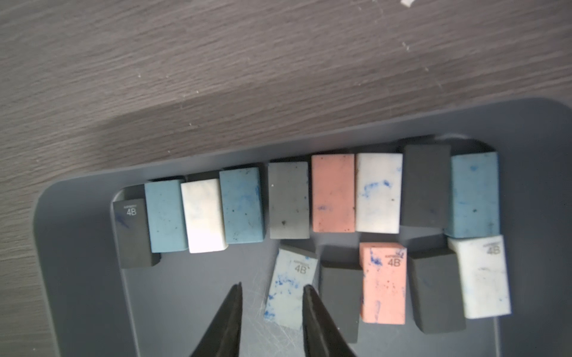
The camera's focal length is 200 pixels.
- Which direction, as seen by the camera, would carry the light-blue eraser at pixel (x=165, y=213) away from the pink eraser at pixel (x=332, y=167) rather than toward it: right or left?
(A) right
(B) left
- (B)
- Suppose a hand passes sideways just in front of the lens, blocking the light-blue eraser at pixel (x=165, y=213) later than the pink eraser at pixel (x=332, y=167). From which side, right or left, did it enter?
(A) left
(B) right
- (B)
